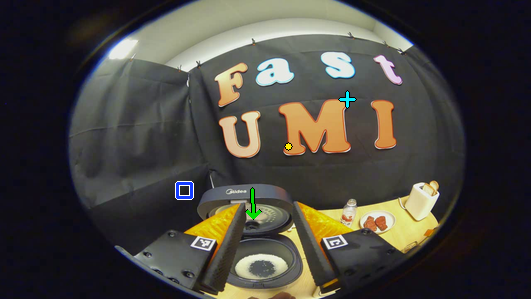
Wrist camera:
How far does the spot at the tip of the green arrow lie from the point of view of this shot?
Maybe 30.0 centimetres.
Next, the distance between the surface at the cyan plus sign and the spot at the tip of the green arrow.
About 71.7 centimetres apart.
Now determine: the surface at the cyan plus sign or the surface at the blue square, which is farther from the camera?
The surface at the blue square is further away.
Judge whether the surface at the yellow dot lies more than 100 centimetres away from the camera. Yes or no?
no
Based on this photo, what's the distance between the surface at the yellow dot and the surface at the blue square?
~77.8 centimetres
